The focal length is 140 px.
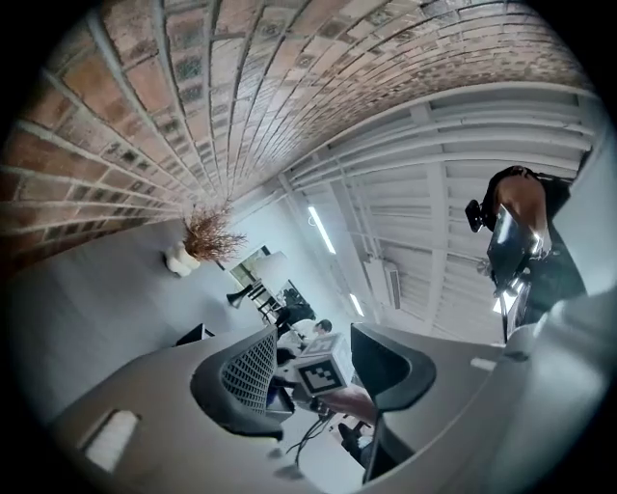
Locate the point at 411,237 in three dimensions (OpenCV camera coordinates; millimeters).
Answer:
(1631, -168, 2129)

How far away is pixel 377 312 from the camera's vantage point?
4179mm

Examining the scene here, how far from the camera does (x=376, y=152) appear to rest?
1.321 metres

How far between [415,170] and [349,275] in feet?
10.831

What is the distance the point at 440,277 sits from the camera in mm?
1888

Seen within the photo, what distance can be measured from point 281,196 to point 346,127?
243.9cm

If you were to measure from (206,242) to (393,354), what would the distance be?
1.607 feet

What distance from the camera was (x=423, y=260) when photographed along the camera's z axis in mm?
2181

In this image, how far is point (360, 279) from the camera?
12.798ft

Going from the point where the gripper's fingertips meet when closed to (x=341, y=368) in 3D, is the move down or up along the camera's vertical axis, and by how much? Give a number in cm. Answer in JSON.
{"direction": "down", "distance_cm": 11.8}

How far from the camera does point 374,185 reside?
2105 mm

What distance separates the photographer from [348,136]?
1.783 meters

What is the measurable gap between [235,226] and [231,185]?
215.8 centimetres

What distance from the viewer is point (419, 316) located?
9.982ft

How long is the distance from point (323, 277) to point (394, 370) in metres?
4.805

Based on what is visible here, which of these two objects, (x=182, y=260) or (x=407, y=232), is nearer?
(x=182, y=260)

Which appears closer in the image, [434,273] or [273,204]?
[434,273]

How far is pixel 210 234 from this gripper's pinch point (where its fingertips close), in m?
0.423

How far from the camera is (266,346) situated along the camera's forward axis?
91 millimetres

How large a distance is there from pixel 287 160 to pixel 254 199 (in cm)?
191.0

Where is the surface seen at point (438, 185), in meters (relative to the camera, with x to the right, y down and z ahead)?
(1.359, -0.672, 1.211)

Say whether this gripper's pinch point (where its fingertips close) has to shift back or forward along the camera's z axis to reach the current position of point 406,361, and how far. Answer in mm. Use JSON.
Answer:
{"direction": "back", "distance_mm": 57}

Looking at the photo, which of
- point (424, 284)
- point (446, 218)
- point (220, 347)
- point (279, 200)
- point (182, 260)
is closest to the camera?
point (220, 347)

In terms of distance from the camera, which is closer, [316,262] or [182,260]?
[182,260]

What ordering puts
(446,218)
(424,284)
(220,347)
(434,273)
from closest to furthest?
(220,347) → (446,218) → (434,273) → (424,284)

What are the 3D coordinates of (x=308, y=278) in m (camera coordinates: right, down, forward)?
(-0.090, 0.958, 4.534)

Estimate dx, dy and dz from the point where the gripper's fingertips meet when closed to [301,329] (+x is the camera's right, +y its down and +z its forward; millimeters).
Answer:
(-154, 1070, 1744)
